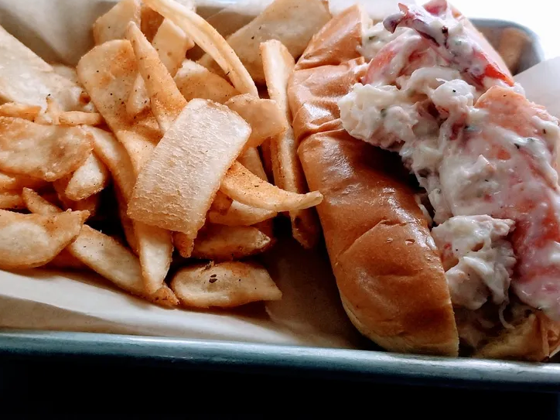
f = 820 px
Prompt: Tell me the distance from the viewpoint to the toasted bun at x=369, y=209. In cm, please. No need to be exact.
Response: about 30 centimetres

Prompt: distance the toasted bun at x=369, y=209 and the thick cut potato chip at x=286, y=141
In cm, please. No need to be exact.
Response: about 6 centimetres

